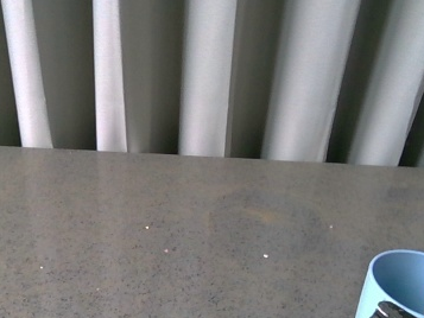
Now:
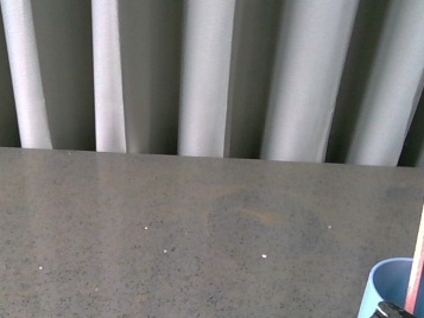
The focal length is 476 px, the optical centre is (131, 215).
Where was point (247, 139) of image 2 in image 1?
[248, 139]
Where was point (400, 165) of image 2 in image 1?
[401, 165]
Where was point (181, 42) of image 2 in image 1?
[182, 41]
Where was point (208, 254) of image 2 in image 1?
[209, 254]
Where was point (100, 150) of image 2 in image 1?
[101, 149]
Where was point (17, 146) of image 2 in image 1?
[17, 145]
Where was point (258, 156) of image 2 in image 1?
[259, 155]
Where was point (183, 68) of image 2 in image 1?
[184, 67]
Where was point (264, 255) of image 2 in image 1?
[265, 255]
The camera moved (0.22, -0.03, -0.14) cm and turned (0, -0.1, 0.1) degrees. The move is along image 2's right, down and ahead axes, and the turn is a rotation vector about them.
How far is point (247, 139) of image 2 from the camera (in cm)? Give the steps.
In image 1: (248, 139)
Lens distortion: small
Without the rotation = (248, 139) rotated by (0, 0.1, -0.1) degrees = (249, 139)
Parallax in x = 249 − 247 = 2 px, too small to triangulate
Depth ≈ 74.6 cm
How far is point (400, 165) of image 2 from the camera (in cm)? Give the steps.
In image 1: (401, 165)
Lens distortion: small
Without the rotation = (401, 165) rotated by (0, 0.1, -0.1) degrees = (402, 164)
Parallax in x = 402 − 400 = 2 px, too small to triangulate
Depth ≈ 73.6 cm
